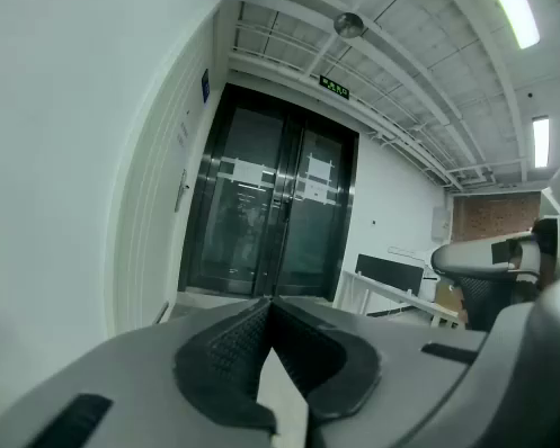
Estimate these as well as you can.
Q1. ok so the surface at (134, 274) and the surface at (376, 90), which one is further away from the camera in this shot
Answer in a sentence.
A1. In this photo, of the surface at (134, 274) and the surface at (376, 90), the more distant one is the surface at (376, 90).

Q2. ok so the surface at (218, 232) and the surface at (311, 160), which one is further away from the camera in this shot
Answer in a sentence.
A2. In this photo, of the surface at (218, 232) and the surface at (311, 160), the more distant one is the surface at (311, 160).

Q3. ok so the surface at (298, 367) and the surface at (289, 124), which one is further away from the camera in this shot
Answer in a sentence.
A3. In this photo, of the surface at (298, 367) and the surface at (289, 124), the more distant one is the surface at (289, 124).

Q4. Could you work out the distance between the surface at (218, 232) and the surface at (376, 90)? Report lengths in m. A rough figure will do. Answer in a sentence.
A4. The 3D distance between the surface at (218, 232) and the surface at (376, 90) comes to 2.3m.

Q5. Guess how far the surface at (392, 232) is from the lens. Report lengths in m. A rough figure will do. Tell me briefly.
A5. Measured from the camera, the surface at (392, 232) is 2.3m away.

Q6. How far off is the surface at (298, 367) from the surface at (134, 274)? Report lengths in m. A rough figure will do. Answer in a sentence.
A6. The surface at (298, 367) lies at a distance from the surface at (134, 274) of about 0.9m.

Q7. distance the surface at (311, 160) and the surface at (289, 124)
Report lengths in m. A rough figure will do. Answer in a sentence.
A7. The Euclidean distance from the surface at (311, 160) to the surface at (289, 124) measures 0.5m.

